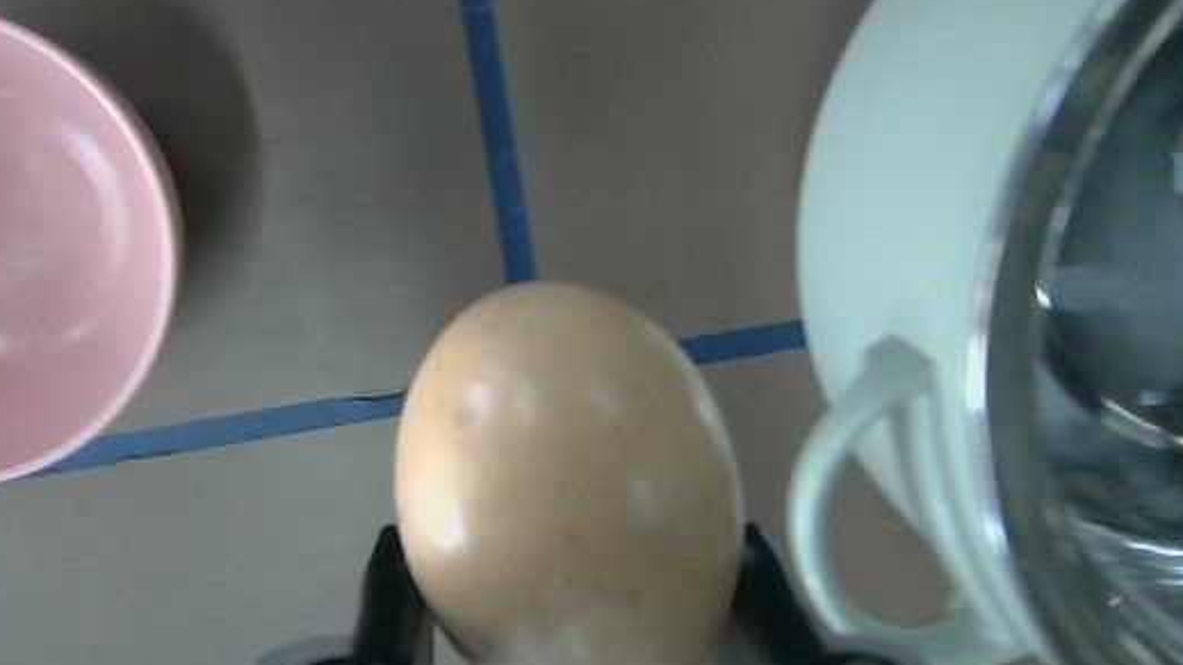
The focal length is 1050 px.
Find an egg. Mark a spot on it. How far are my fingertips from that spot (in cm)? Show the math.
Where the fingertips would meet: pixel (568, 589), depth ≈ 16.0 cm
Egg: pixel (568, 513), depth ≈ 12.8 cm
Forward = object depth - fingertip depth = 12.8 - 16.0 = -3.2 cm
Right of the fingertips ≈ -0.2 cm
Down from the fingertips ≈ -2.1 cm
Distance = √(forward² + right² + down²) = √((-3.2)² + (-0.2)² + (-2.1)²) = 3.8 cm
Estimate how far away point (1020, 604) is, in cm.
22.3
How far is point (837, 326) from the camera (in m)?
0.283
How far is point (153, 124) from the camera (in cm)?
32.9
